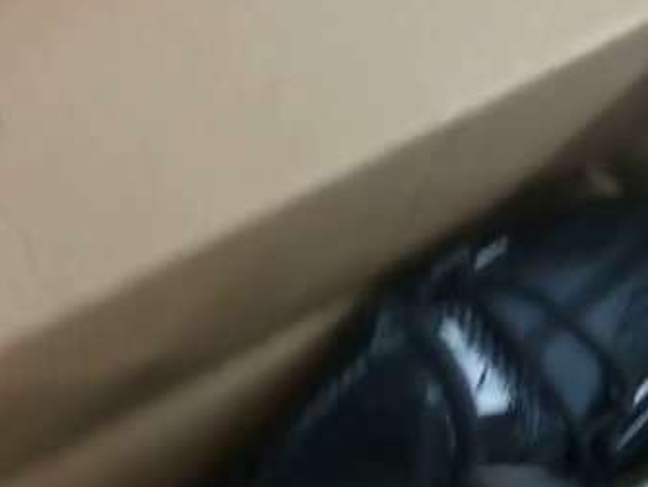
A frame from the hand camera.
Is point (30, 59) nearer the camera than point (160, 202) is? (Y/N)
N
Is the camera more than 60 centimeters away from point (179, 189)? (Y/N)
N
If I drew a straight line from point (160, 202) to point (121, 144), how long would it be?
3.4 centimeters
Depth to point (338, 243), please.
37.0 centimeters
